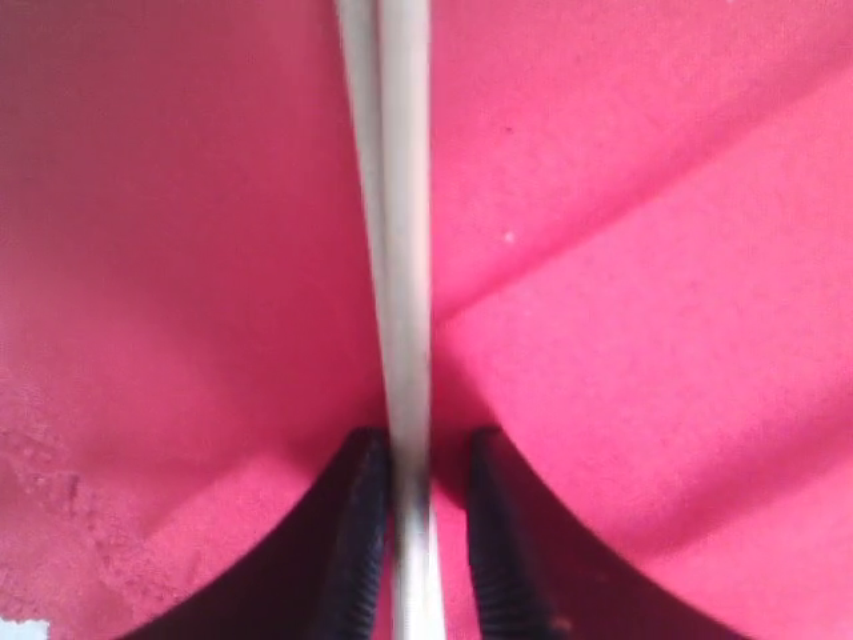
Which direction, left or right, aligns the end effector with the red cloth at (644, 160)?
1: right
2: left
1
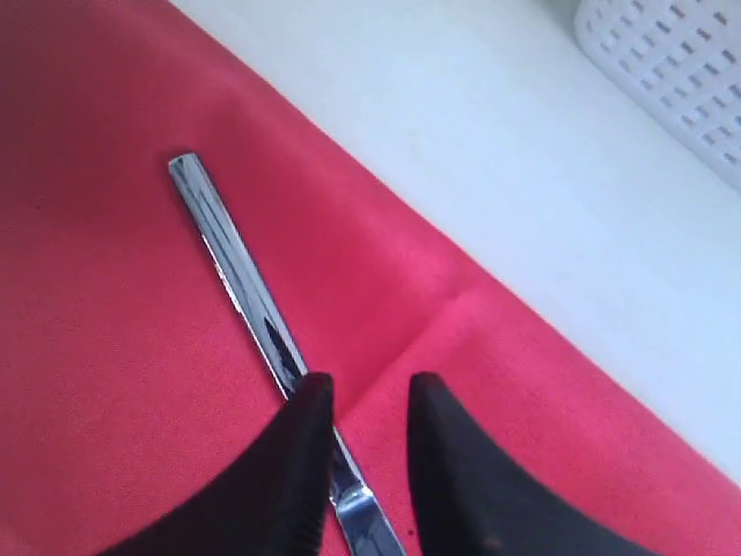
Which direction, left or right, aligns the end effector with the white lattice basket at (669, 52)?
1: right
2: left
1
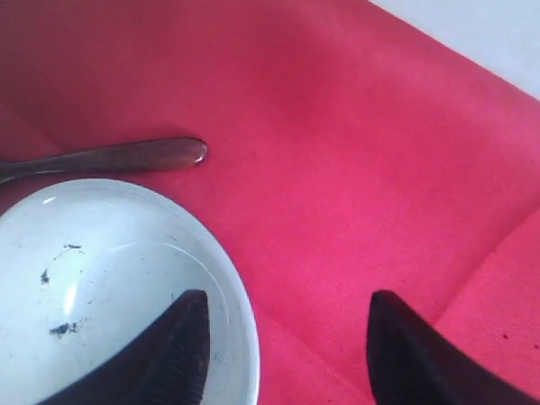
Which direction, left or right, aligns the end effector with the red cloth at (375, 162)?
1: right
2: left
1
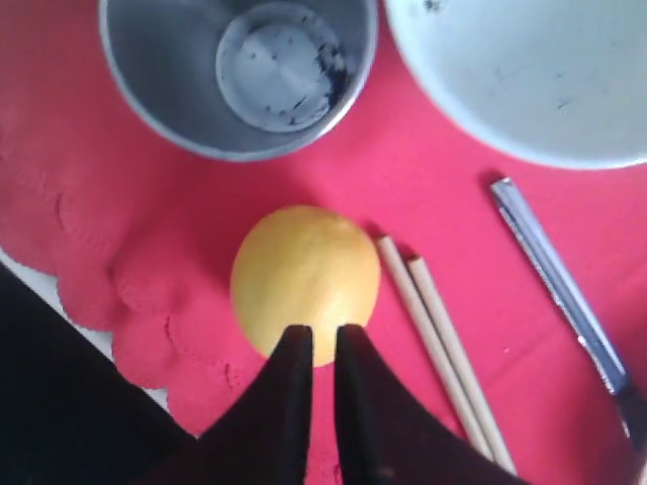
Which direction, left or right, aligns the end effector with the knife?
1: left
2: right
2
